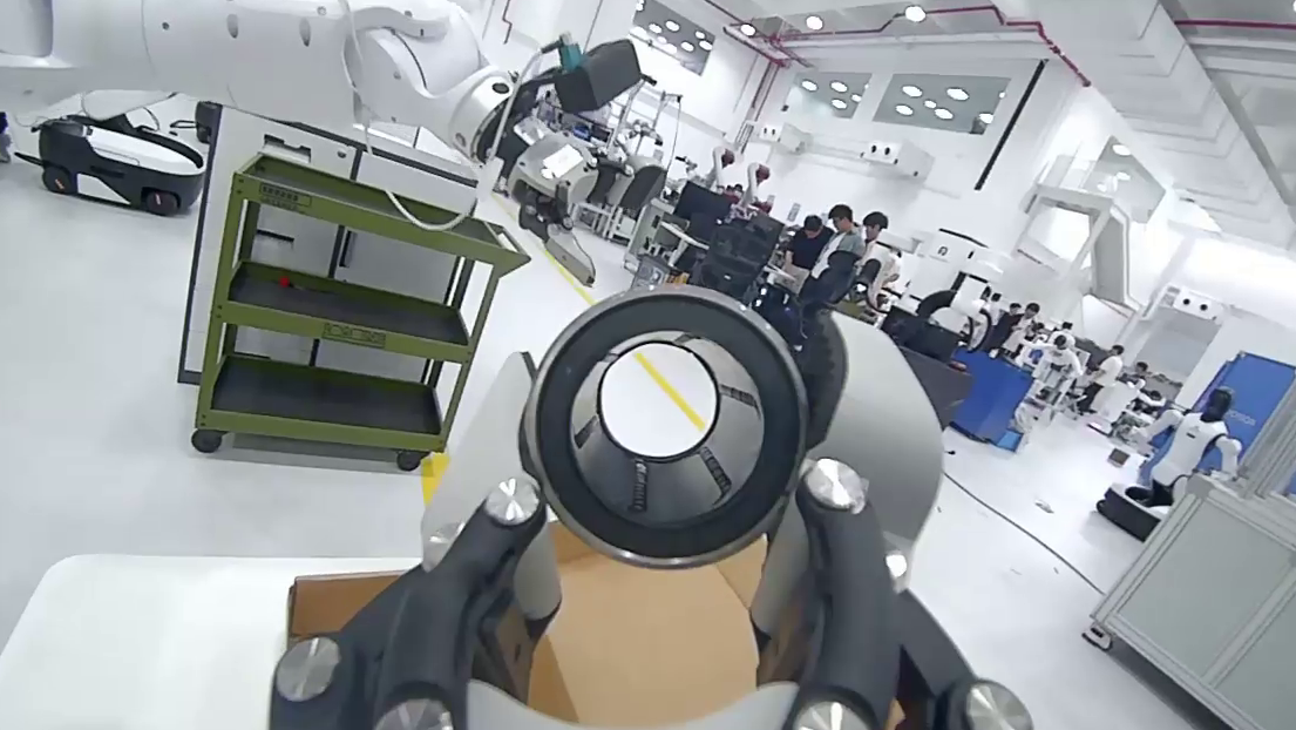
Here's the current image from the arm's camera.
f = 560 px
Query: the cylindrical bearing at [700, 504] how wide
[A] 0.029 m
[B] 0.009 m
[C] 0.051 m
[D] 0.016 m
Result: C
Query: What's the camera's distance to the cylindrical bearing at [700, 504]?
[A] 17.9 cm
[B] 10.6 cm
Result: B
